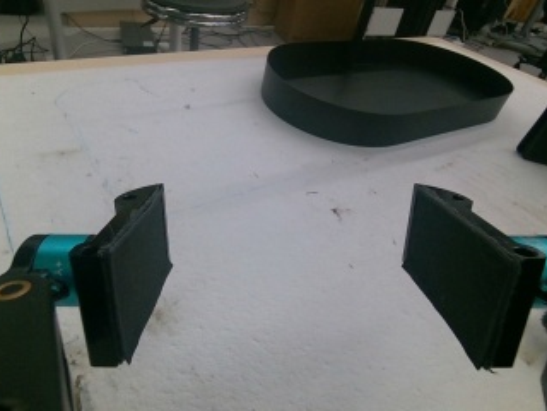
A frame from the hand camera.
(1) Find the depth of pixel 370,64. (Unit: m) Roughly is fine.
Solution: 0.46 m from the camera.
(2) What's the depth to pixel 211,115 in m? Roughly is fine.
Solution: Roughly 0.30 m.
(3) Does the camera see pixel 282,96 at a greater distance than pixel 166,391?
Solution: yes
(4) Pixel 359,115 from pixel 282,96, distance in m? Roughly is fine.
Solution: Roughly 0.07 m.
